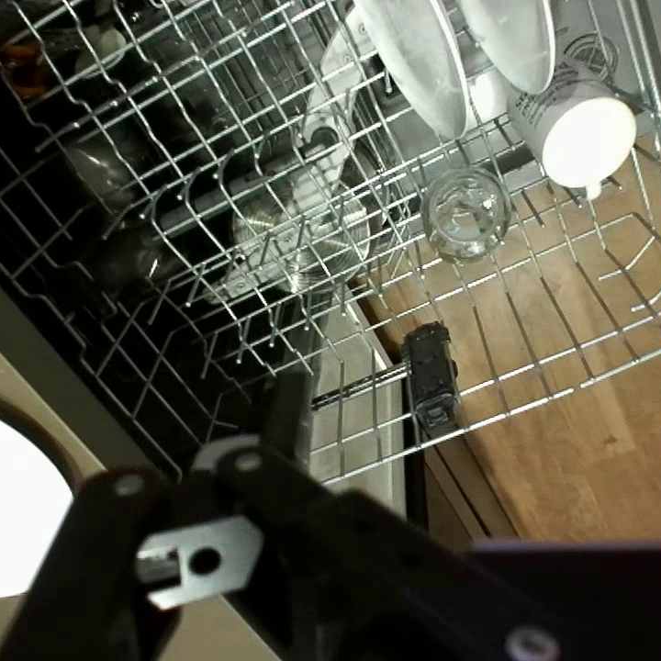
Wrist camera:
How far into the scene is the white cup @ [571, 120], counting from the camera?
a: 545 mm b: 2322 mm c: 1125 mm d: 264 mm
a
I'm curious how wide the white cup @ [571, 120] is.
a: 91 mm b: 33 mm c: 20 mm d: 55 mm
a
